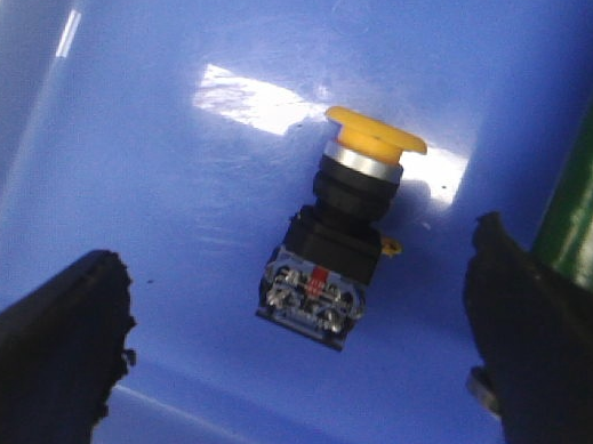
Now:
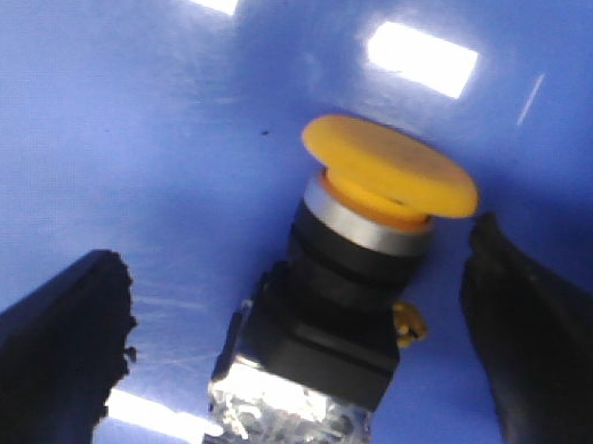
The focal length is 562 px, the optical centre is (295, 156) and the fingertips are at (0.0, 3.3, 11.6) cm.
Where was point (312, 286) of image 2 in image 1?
[328, 202]
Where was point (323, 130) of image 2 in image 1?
[337, 109]
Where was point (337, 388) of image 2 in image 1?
[343, 270]
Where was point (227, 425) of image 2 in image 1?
[272, 301]
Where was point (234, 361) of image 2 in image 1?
[279, 254]
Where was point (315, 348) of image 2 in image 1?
[328, 240]
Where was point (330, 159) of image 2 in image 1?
[341, 119]
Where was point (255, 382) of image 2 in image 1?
[292, 265]
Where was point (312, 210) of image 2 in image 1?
[330, 156]
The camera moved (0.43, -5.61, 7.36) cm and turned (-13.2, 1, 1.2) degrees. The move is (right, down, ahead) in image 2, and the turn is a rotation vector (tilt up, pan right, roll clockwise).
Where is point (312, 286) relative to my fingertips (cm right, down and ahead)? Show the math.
Same point in image 1: (328, 202)
Lens distortion: small
With the camera's turn undone = (328, 202) rotated by (13.2, -1, -1.2) degrees = (318, 71)
Parallax in y = 71 - 286 = -215 px
Pixels from centre = 71 - 156 = -85 px
Depth = (focal length * move down - pixels from centre * move ahead) / parallax = (562 * (-5.61) - (-85) * 7.36) / (-215) = (-3152.82 - (-625.6)) / (-215) = -2527.22 / (-215) = 11.8 cm
Right of the camera = (x - centre x) * depth / focal length = (312 - 295) * 11.8 / 562 = 0.4 cm
Down from the camera = (y - centre y) * depth / focal length = (286 - 156) * 11.8 / 562 = 2.7 cm
From the fingertips = (right, down, depth) - fingertips = (0.4, 2.7, 11.8) - (0.0, 3.3, 11.6) = (0.4, -0.6, 0.2) cm
Would closing now pinch that exact spot? yes
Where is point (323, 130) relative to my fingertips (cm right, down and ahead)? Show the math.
Same point in image 1: (337, 109)
Lens distortion: small
With the camera's turn undone = (337, 109) rotated by (13.2, -1, -1.2) degrees = (326, -27)
Parallax in y = -27 - 130 = -157 px
Pixels from centre = -27 - 156 = -183 px
Depth = (focal length * move down - pixels from centre * move ahead) / parallax = (562 * (-5.61) - (-183) * 7.36) / (-157) = (-3152.82 - (-1346.88)) / (-157) = -1805.94 / (-157) = 11.5 cm
Right of the camera = (x - centre x) * depth / focal length = (323 - 295) * 11.5 / 562 = 0.6 cm
Down from the camera = (y - centre y) * depth / focal length = (130 - 156) * 11.5 / 562 = -0.5 cm
From the fingertips = (right, down, depth) - fingertips = (0.6, -0.5, 11.5) - (0.0, 3.3, 11.6) = (0.6, -3.8, -0.1) cm
Would closing now pinch that exact spot? no
